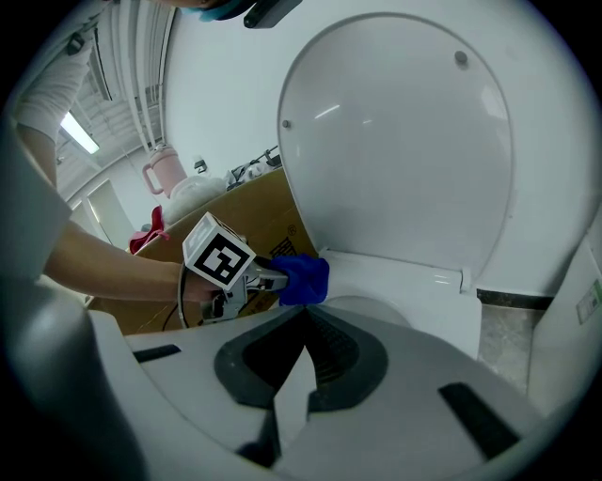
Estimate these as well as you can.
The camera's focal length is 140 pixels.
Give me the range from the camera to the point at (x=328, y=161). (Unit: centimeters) 21.8
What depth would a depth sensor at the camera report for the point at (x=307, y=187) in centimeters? 27.7
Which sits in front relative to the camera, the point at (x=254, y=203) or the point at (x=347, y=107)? point at (x=347, y=107)
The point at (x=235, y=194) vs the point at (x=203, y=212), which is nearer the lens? point at (x=203, y=212)
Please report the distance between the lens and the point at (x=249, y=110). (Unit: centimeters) 54.3
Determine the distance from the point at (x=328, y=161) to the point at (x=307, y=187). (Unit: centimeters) 7.3
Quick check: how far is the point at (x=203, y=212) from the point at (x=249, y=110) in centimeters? 64.3
